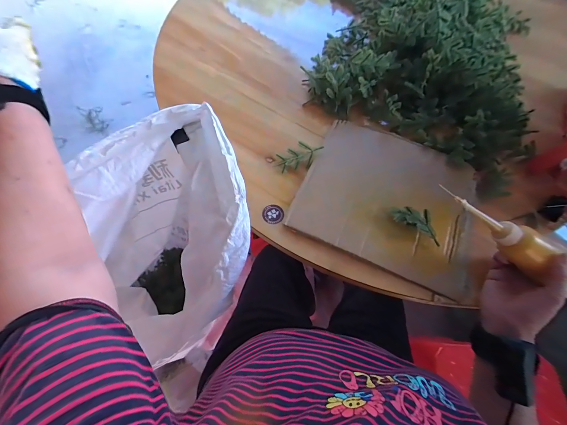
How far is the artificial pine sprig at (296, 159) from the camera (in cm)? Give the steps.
Edge pixels: (275, 155), (323, 147)
Real size ≈ 8.6 cm
Apparent size = √((323 - 275)² + (155 - 147)²) = 49 px
Focal length ≈ 270 px
Depth = focal length × real size / apparent size = 270 × 8.6 / 49 = 47.4 cm
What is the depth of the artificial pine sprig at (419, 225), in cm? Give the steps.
Edge pixels: (391, 210), (439, 246)
Real size ≈ 9.3 cm
Apparent size = √((439 - 391)² + (246 - 210)²) = 60 px
Depth = focal length × real size / apparent size = 270 × 9.3 / 60 = 41.9 cm
